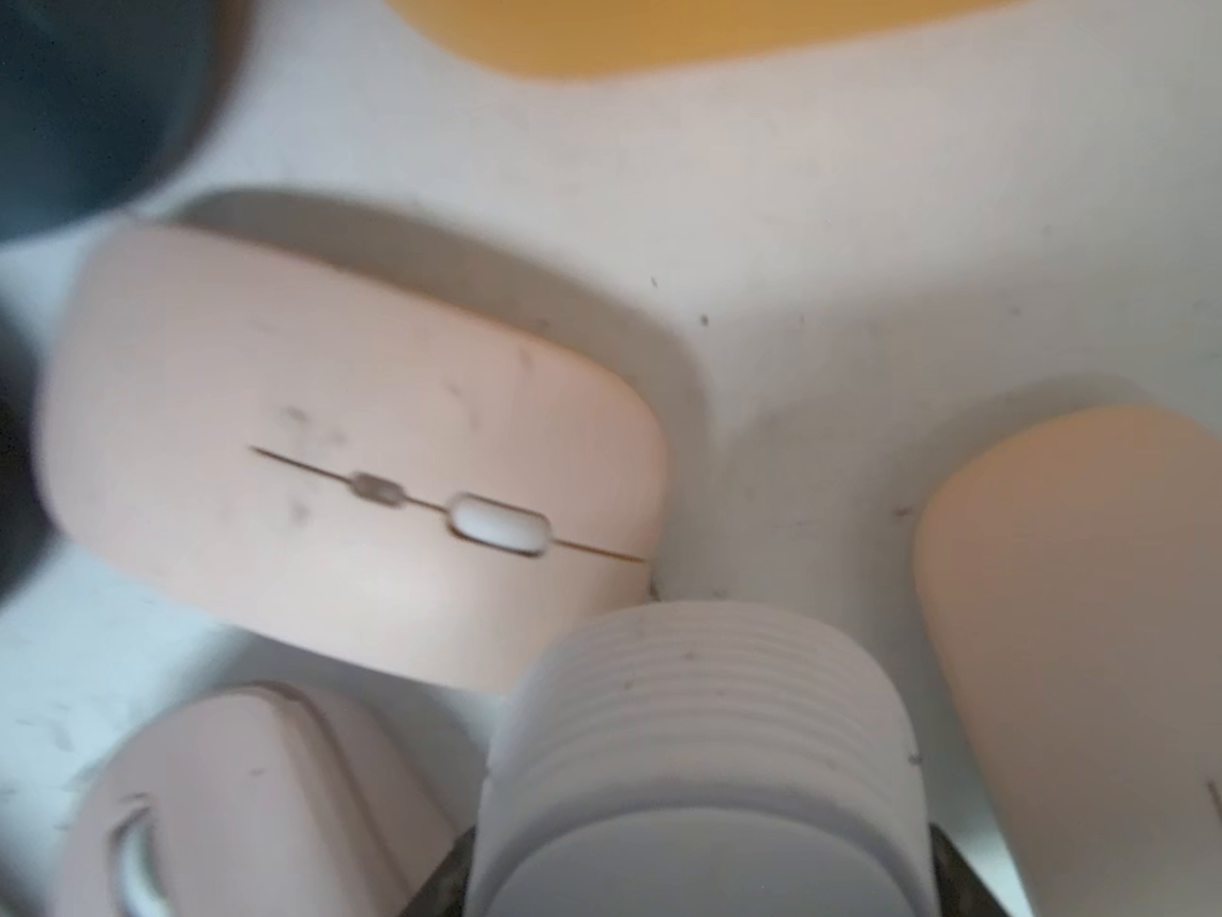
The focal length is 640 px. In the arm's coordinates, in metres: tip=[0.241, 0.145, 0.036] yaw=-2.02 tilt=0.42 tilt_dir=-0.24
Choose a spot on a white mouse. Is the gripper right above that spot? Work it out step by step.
White mouse: pixel (1148, 670)
Going straight down, the gripper lands at: (722, 773)
Gap right in the image ≈ 0.065 m
Gap up in the image ≈ 0.027 m
Image right, in the arm's axes = (cos(yaw), sin(yaw)) = (cos(-2.02), sin(-2.02)) = (-0.434, -0.901)
Image up, in the arm's axes = (-sin(yaw), cos(yaw)) = (0.901, -0.434)
Move = gap right × image right + gap up × image up = 0.065 × (-0.434, -0.901) + 0.027 × (0.901, -0.434) = (-0.004, -0.070) m
Target = tip + move = (0.241, 0.145) + (-0.004, -0.070) = (0.237, 0.075) m
Distance to move = √((-0.004)² + (-0.070)²) = 0.070 m
Lined up (within 0.02 m)? 0.070 ≥ 0.02, so no
